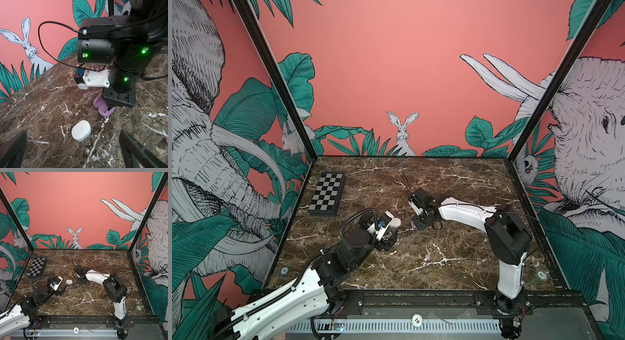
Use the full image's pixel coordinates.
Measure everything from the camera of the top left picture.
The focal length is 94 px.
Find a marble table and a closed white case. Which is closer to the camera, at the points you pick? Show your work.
Marble table: pixel (41, 104), depth ≈ 42.6 cm
Closed white case: pixel (80, 132), depth ≈ 26.8 cm
Comparison: 26.8 < 42.6
Answer: closed white case
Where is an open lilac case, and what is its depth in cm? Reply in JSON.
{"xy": [109, 114], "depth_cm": 28.6}
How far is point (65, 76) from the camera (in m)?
0.508
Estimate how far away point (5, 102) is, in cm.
52.8
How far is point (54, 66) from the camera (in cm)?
62.3
